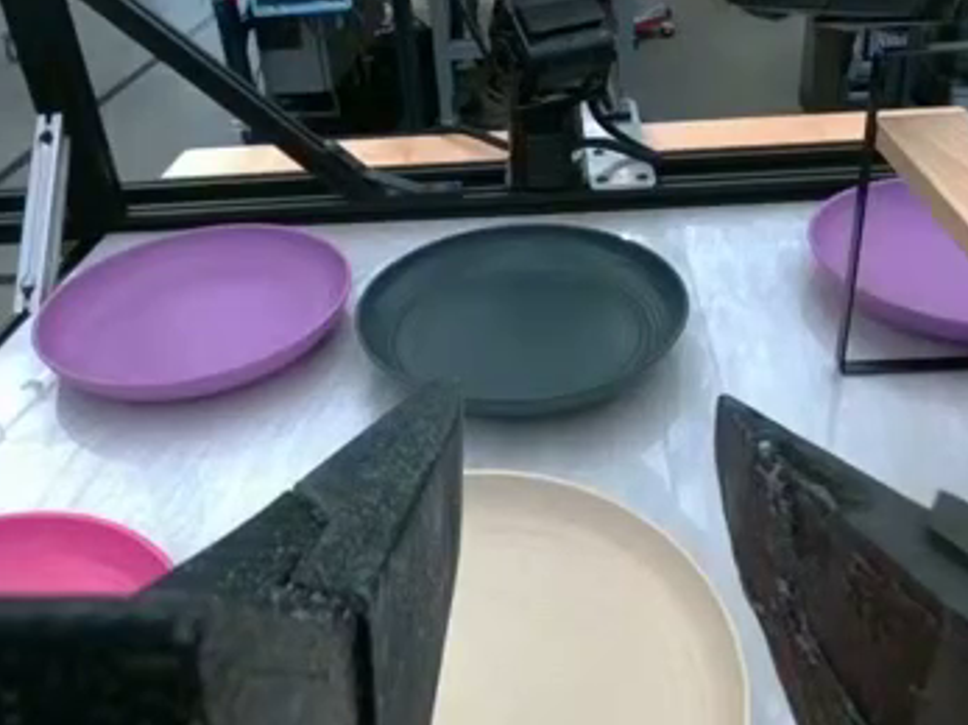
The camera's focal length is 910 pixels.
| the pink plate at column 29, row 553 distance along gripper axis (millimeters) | 228 |
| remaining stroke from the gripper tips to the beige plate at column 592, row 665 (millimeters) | 168 |
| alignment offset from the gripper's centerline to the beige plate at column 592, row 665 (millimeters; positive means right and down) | (+29, +208) |
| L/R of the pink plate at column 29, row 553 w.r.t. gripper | left |
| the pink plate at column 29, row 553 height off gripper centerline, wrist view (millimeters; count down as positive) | +206 |
